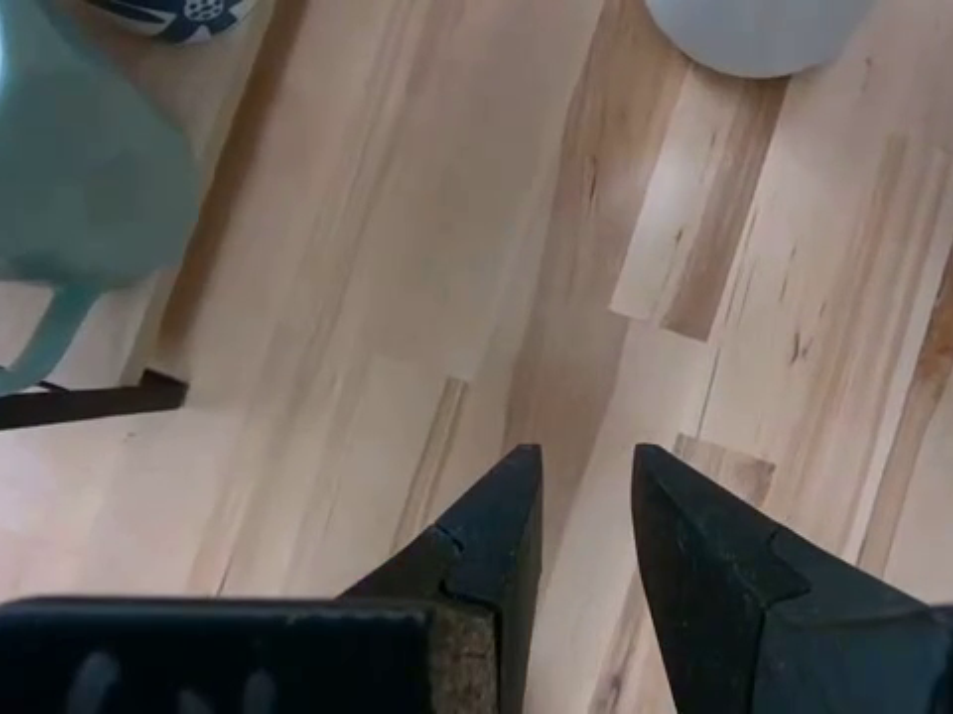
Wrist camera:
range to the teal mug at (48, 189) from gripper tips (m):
0.15
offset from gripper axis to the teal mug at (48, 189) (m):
left 0.13, up 0.04
